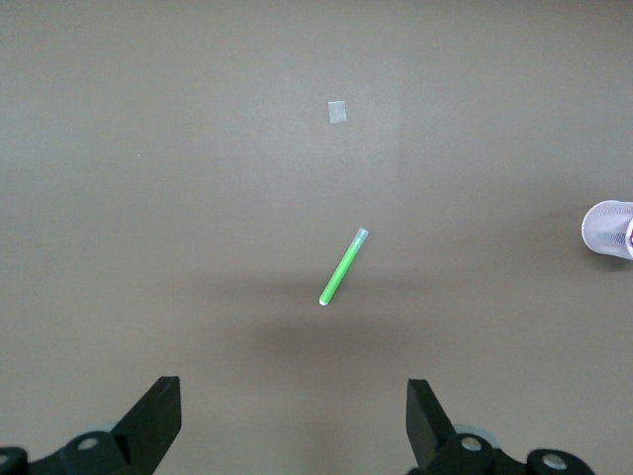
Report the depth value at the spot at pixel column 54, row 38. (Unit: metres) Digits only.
0.549

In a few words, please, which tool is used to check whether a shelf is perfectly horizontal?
A spirit level

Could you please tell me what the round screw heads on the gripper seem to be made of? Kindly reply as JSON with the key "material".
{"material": "metal"}

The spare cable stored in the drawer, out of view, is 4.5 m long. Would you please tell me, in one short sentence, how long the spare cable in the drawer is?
The spare cable is 4.5 m long.

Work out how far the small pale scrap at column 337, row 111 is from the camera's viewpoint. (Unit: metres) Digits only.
0.557

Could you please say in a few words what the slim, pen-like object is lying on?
On a plain, flat greyish surface

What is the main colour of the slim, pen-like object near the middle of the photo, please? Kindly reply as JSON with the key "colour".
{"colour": "green"}

